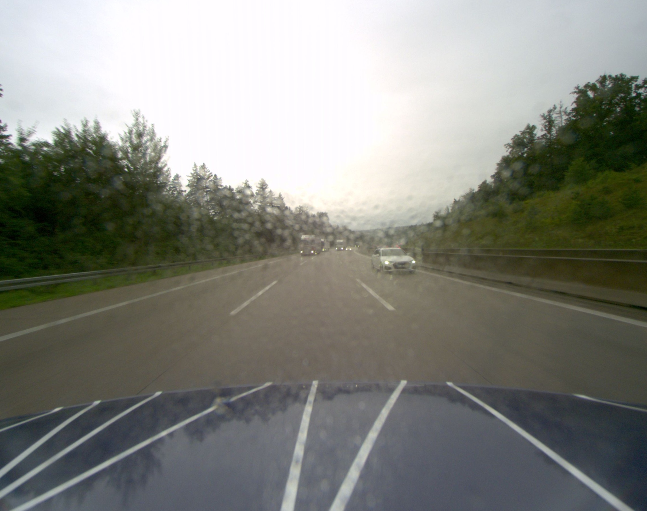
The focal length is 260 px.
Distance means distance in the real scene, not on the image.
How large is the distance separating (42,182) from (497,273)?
990 inches

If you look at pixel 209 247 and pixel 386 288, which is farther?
pixel 209 247

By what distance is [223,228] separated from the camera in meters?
40.7

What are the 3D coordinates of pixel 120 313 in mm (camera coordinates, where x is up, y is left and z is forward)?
(-1586, 5603, 7058)

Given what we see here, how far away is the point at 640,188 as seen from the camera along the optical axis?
110ft

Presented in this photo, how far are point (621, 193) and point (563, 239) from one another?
10305 mm

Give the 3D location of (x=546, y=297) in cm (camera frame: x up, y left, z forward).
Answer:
(-123, -663, 803)

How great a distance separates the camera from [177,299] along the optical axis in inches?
350

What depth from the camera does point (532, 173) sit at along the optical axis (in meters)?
80.8

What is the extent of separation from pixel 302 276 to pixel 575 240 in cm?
3666

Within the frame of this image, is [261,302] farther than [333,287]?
No

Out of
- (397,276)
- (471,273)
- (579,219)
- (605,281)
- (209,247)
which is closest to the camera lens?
(605,281)

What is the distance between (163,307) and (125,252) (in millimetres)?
12781

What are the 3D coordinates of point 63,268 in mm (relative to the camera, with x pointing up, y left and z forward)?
(-665, 13537, 13176)

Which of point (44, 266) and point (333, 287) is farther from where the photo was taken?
point (44, 266)

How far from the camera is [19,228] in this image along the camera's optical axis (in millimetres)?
12768

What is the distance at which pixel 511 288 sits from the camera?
9430 millimetres

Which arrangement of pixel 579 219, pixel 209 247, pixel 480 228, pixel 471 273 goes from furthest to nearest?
pixel 480 228, pixel 579 219, pixel 209 247, pixel 471 273

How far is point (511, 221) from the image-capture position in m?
53.6

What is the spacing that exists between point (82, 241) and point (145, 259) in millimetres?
3429

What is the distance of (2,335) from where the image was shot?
5.38 metres

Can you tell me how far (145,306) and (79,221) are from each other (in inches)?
514

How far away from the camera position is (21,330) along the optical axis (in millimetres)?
5661
